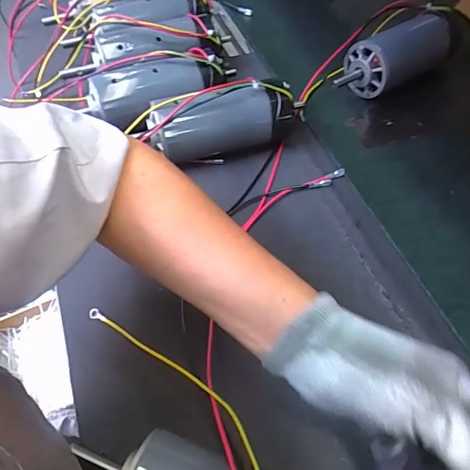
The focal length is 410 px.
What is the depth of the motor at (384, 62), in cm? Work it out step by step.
Endpoints: (334, 83), (449, 25)
Physical span ≈ 18.1 cm
Span in the image = √((449 - 334)² + (83 - 25)²) = 129 px
Distance = focal length × physical span / span in the image = 410 × 18.1 / 129 = 57.5 cm
